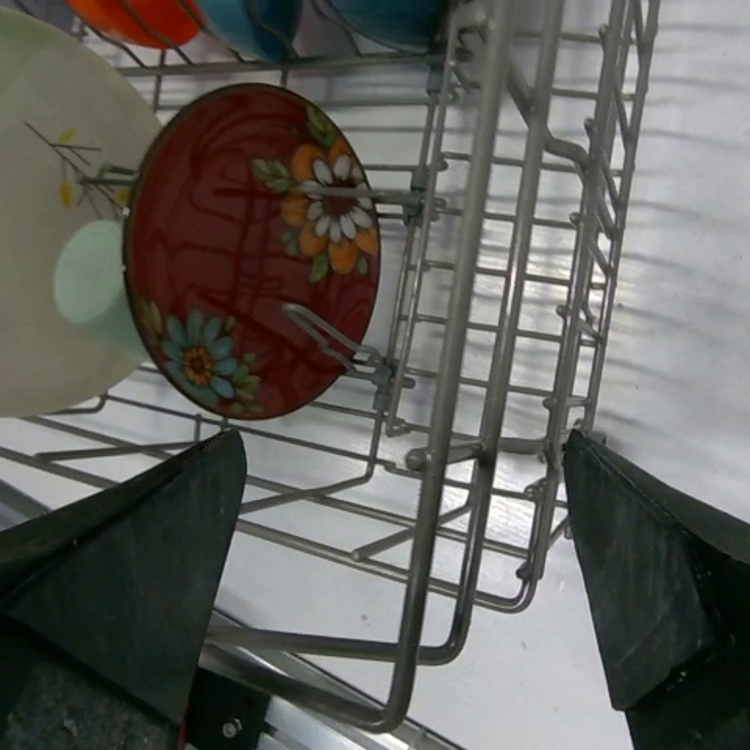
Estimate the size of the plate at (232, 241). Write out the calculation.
Real size ≈ 15.2 cm
Edge pixels: (251, 85), (251, 417)
Size in the image = 417 - 85 = 332 px
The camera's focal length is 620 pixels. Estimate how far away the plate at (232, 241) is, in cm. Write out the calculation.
Depth = focal length · real size / size in the image = 620 · 15.2 / 332 = 28.4 cm
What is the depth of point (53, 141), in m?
0.33
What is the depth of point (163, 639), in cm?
10.5
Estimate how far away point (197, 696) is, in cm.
41.3
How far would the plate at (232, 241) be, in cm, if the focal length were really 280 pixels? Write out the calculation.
Depth = focal length · real size / size in the image = 280 · 15.2 / 332 = 12.8 cm
